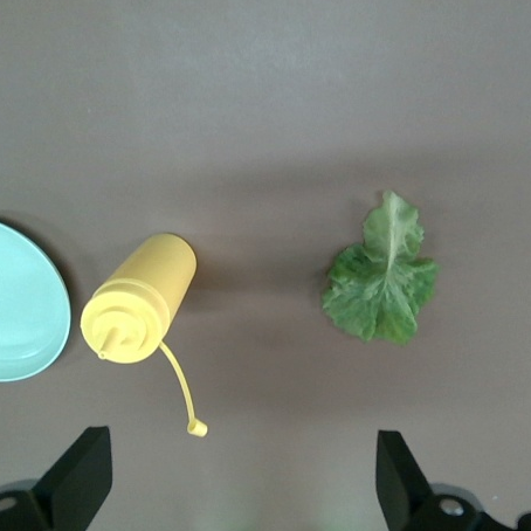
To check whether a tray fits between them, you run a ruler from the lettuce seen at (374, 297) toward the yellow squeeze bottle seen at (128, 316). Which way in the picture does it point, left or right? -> Left.
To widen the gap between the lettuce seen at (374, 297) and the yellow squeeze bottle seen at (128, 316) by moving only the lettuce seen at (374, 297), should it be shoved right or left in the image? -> Right.
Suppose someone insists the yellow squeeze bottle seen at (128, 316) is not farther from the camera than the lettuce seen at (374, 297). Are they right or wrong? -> Right.
